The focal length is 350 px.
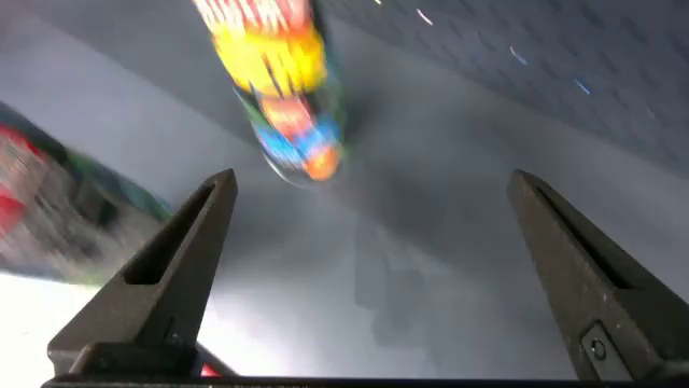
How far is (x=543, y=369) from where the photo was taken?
21.4cm

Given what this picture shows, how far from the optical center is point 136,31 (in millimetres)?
339

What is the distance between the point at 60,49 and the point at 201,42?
136mm

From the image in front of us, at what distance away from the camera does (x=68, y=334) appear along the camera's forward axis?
6.6 centimetres

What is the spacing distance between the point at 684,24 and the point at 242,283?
304mm

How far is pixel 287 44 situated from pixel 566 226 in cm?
12.1

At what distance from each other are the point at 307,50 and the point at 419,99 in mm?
160

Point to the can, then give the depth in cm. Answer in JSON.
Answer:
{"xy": [286, 87], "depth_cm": 16.4}

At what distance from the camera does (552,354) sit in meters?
0.22

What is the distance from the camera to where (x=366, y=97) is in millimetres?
296

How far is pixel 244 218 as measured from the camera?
25.9 centimetres

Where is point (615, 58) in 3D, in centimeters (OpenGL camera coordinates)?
(17.9, 8.9, -22.8)

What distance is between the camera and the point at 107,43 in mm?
335

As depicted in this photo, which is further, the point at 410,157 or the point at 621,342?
the point at 410,157

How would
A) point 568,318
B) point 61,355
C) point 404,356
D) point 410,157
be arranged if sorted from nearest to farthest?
point 61,355 < point 568,318 < point 404,356 < point 410,157

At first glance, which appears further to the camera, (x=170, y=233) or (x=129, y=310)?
(x=170, y=233)

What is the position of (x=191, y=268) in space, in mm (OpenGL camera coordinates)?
(-37, -19, -89)

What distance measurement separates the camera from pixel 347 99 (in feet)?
0.97
